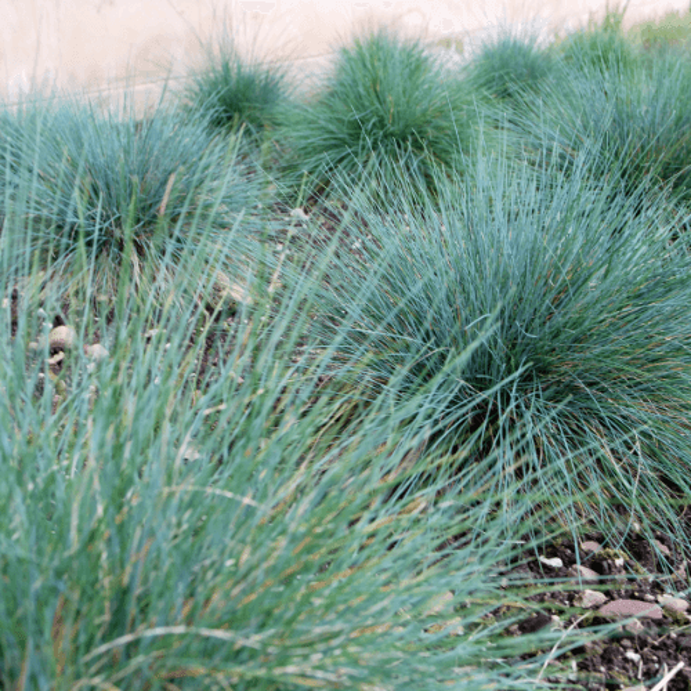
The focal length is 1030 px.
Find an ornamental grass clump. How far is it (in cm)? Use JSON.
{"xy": [379, 119], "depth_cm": 158.9}
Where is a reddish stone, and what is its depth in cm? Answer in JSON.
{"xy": [630, 610], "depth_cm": 97.2}
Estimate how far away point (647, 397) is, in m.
1.05
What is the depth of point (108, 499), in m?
0.77
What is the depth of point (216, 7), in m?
1.96
